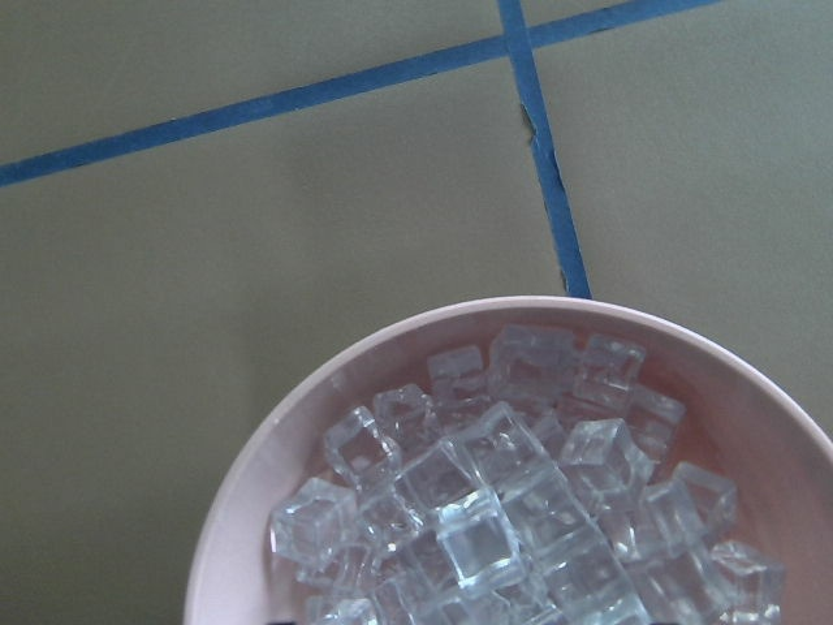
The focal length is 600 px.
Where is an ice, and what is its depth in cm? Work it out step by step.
Position in the image: (314, 521)
Endpoints: (280, 555), (350, 489)
Size in the image = √((350 − 280)² + (555 − 489)²) = 96 px
True size ≈ 3.4 cm
Distance = focal length × true size ÷ size in the image = 600 × 3.4 ÷ 96 = 21.2 cm
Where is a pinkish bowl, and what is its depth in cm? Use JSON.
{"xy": [747, 432], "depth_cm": 19.2}
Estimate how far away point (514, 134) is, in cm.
27.3
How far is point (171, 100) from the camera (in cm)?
28.6
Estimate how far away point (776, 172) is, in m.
0.264
